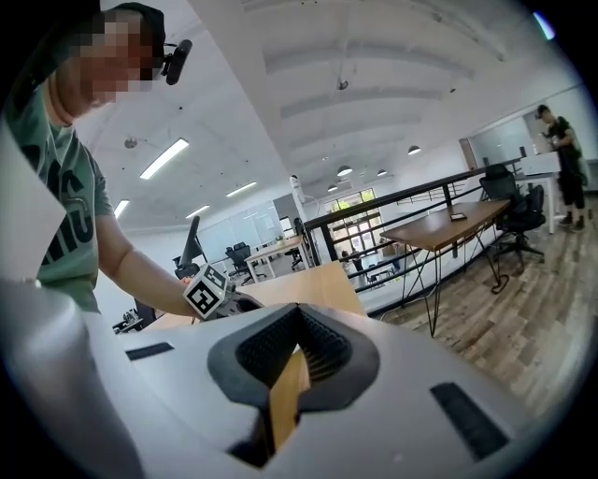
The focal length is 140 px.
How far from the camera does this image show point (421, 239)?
25.19 inches

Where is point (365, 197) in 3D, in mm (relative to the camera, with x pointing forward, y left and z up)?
(6979, -3500, 2031)

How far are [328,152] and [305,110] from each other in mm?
2490

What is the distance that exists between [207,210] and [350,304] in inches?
266.69

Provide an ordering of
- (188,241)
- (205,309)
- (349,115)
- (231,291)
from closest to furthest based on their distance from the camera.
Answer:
(205,309) → (231,291) → (188,241) → (349,115)

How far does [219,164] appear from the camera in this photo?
3842mm

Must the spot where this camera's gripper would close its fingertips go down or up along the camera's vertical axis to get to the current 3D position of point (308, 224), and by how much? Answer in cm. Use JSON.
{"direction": "up", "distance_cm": 15.4}

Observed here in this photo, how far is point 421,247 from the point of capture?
596 mm

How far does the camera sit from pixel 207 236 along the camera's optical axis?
17.832ft

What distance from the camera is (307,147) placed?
4.415 meters

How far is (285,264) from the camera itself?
419.3 cm

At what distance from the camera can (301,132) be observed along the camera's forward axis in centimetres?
361.7

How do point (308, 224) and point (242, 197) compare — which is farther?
point (242, 197)

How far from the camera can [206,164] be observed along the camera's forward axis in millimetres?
3548

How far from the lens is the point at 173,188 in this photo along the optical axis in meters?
3.728

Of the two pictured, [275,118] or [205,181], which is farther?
[205,181]

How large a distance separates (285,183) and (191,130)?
3851mm

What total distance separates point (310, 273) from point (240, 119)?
3591 mm

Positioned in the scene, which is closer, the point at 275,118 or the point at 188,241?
the point at 188,241

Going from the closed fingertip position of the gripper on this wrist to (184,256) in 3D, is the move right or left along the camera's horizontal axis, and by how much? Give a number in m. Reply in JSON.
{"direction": "left", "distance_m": 0.569}

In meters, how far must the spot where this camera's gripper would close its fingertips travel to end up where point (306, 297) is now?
0.440

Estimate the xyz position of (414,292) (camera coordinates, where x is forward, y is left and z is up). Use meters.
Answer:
(1.075, -1.089, -0.536)

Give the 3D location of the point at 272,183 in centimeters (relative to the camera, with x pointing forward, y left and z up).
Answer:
(557.8, 113.9, 215.8)

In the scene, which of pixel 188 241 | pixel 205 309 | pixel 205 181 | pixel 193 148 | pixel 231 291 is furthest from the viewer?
pixel 205 181

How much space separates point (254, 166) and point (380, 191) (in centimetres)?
630.2

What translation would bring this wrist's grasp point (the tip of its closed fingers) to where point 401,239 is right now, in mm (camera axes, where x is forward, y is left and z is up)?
(683, -654, 34)

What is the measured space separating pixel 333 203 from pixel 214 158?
6123mm
